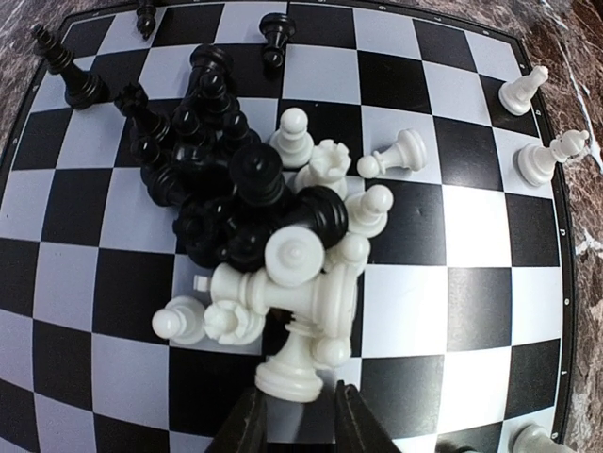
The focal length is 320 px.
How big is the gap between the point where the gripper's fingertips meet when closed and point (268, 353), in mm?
18

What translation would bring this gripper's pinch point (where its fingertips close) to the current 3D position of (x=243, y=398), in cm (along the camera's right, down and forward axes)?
(-1.6, -0.6, -1.1)

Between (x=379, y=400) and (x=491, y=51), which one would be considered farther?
(x=491, y=51)

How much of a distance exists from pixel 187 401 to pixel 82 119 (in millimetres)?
123

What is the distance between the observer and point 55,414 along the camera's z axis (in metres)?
0.090

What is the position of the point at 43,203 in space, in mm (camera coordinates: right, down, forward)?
(-105, -10, 108)

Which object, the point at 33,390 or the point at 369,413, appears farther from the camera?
the point at 33,390

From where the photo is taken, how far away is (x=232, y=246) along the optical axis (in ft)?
0.255

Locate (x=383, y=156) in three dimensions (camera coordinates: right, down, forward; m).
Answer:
(0.031, -0.025, 0.107)

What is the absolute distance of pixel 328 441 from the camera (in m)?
0.094

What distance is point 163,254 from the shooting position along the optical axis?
0.347ft

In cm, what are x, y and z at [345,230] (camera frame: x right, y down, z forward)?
(1.5, 0.1, 9.0)

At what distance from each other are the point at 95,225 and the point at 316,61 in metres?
0.111

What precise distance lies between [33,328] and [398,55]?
0.647 feet

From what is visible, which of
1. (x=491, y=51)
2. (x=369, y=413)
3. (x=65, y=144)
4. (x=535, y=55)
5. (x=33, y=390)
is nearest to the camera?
(x=369, y=413)

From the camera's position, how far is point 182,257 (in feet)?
0.346

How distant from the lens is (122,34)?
12.9 centimetres

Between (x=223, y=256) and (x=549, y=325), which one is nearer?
(x=223, y=256)

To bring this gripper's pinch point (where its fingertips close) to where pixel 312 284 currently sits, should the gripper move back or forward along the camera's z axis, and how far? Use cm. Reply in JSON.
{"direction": "back", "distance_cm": 1.7}

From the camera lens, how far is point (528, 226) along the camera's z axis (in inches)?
4.45

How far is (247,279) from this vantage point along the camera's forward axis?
0.079 metres

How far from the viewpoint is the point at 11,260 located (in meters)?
0.102

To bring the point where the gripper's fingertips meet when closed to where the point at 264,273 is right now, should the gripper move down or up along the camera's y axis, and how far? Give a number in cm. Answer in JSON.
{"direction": "up", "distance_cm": 4.3}

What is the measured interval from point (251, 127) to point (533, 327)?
0.140m

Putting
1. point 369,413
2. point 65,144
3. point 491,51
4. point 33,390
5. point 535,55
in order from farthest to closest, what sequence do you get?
point 535,55
point 491,51
point 65,144
point 33,390
point 369,413

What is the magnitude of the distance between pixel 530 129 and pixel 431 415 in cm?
13.6

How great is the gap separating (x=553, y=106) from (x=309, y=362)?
209 mm
